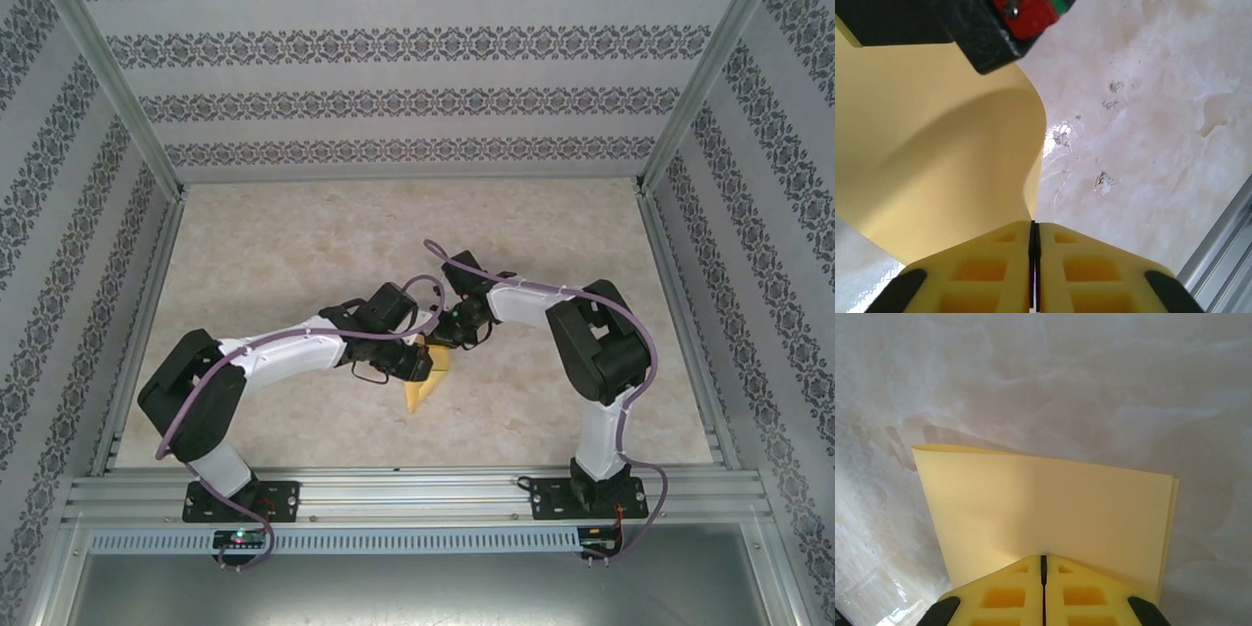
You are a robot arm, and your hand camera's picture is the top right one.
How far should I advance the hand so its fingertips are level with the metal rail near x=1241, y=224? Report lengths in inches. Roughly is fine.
5 inches
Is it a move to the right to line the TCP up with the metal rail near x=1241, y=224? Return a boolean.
True
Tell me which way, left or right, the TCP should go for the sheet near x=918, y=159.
Left
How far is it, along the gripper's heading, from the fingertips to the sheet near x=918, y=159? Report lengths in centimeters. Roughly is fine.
4 centimeters
